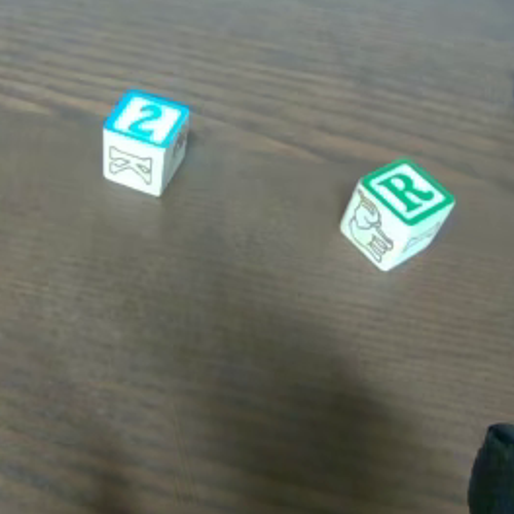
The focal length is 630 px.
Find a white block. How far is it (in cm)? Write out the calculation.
Location: (148, 123)
Opposite edges: (129, 185), (158, 98)
Size in pixels = sqrt((158 - 129)^2 + (185 - 98)^2) = 92 px
Real size ≈ 4.0 cm
Distance from the camera = focal length * real size / size in pixels = 630 * 4.0 / 92 = 27.4 cm
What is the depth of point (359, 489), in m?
0.209
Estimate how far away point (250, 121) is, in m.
0.321
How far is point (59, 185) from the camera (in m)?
0.283
